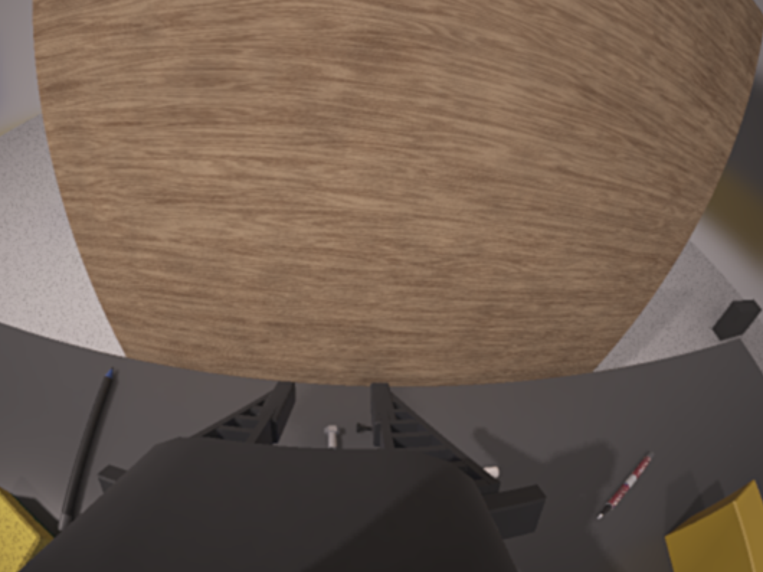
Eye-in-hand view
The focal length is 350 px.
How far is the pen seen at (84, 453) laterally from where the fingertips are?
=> It's 176 millimeters left.
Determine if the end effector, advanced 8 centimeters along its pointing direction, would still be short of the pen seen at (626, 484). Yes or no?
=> No.
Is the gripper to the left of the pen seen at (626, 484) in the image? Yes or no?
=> Yes.
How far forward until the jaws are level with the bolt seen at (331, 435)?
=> The bolt seen at (331, 435): 91 millimeters.
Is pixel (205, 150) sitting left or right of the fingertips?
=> Pixel (205, 150)? left.
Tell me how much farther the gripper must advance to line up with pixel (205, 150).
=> Approximately 257 millimeters.
